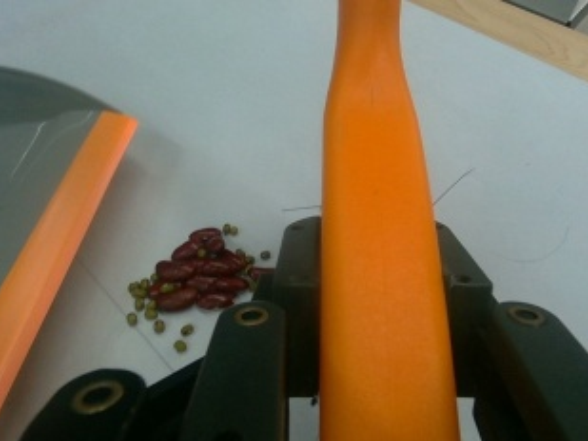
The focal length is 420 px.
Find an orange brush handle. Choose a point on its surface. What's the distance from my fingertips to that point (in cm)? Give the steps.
Where the fingertips would meet: pixel (359, 251), depth ≈ 11.2 cm
Orange brush handle: pixel (387, 392), depth ≈ 6.6 cm
Ahead = object depth - fingertip depth = 6.6 - 11.2 = -4.6 cm
Right of the fingertips ≈ 0.1 cm
Down from the fingertips ≈ 2.0 cm
Total distance = sqrt(ahead^2 + right^2 + down^2) = sqrt((-4.6)^2 + 0.1^2 + 2.0^2) = 5.0 cm
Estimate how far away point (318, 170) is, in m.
0.22
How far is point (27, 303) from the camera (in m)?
0.14
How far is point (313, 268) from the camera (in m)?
0.08
